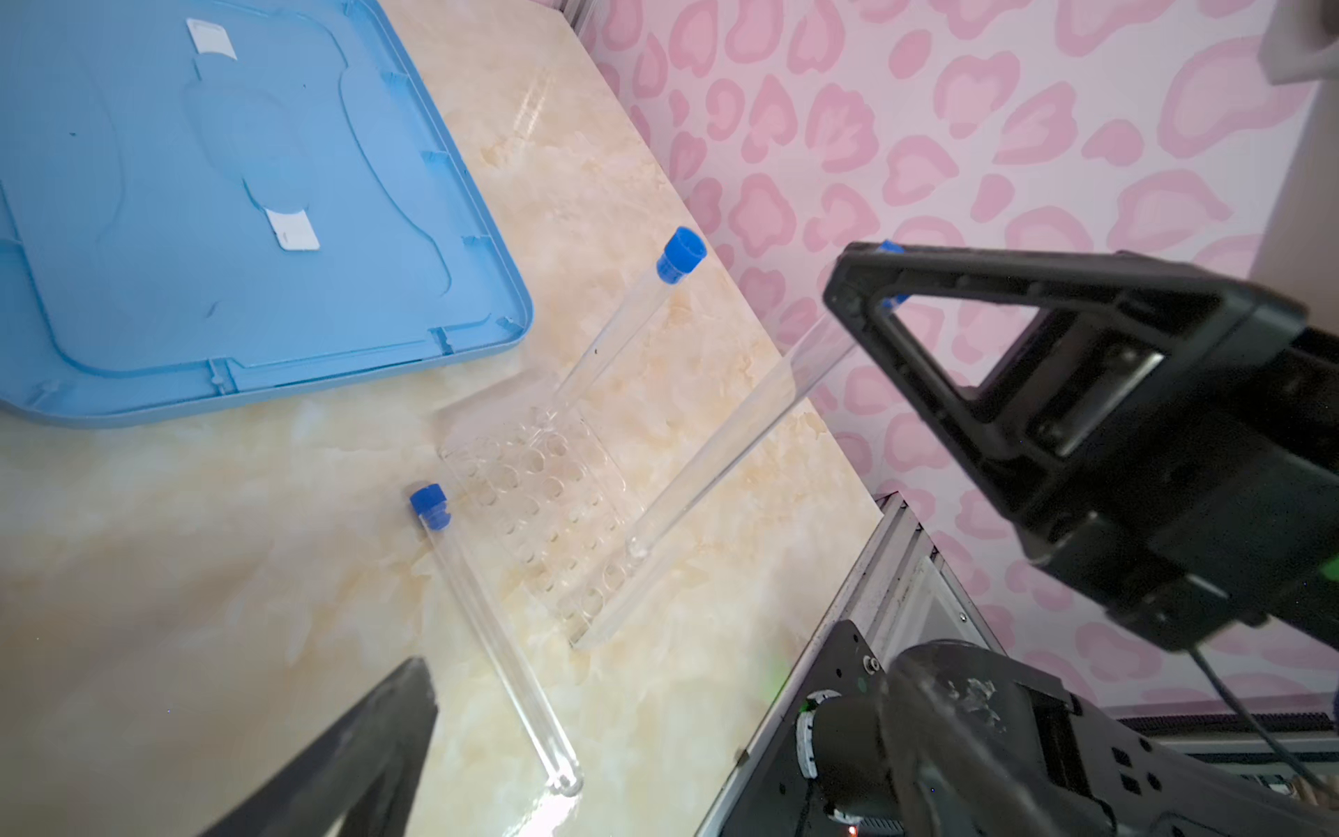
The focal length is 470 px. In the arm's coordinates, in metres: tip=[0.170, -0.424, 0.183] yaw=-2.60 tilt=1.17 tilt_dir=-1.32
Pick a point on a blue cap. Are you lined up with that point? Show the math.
Blue cap: pixel (685, 248)
Where the gripper would land if it went straight down: (426, 735)
Error right in the image ≈ 0.023 m
Error up in the image ≈ 0.155 m
Image right, in the arm's axes = (cos(yaw), sin(yaw)) = (cos(-2.60), sin(-2.60)) = (-0.857, -0.516)
Image up, in the arm's axes = (-sin(yaw), cos(yaw)) = (0.516, -0.857)
Move = error right × image right + error up × image up = 0.023 × (-0.857, -0.516) + 0.155 × (0.516, -0.857) = (0.060, -0.145) m
Goal = tip + move = (0.170, -0.424) + (0.060, -0.145) = (0.230, -0.569) m
Length of the move = √(0.060² + (-0.145)²) = 0.157 m
Lined up (within 0.02 m)? 0.157 ≥ 0.02, so no
